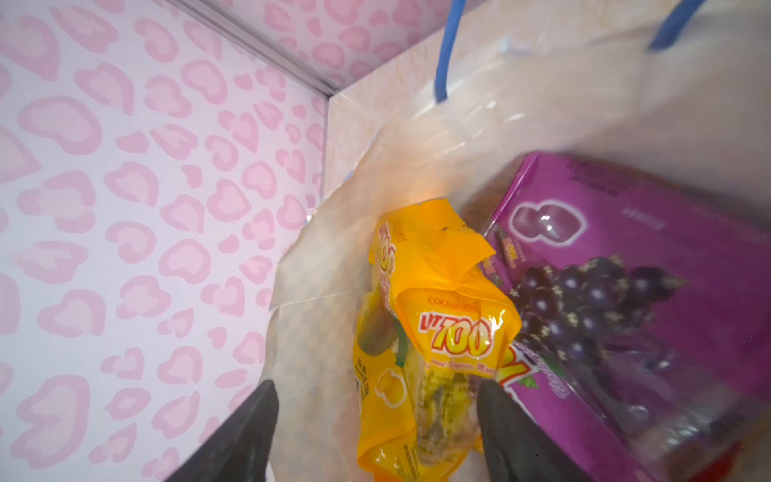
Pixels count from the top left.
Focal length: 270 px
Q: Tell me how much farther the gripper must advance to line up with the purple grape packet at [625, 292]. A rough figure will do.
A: 3 centimeters
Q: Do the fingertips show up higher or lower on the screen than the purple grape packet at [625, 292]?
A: lower
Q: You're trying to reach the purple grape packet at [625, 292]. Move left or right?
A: right
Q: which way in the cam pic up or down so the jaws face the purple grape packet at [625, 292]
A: up
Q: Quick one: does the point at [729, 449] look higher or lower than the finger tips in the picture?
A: lower
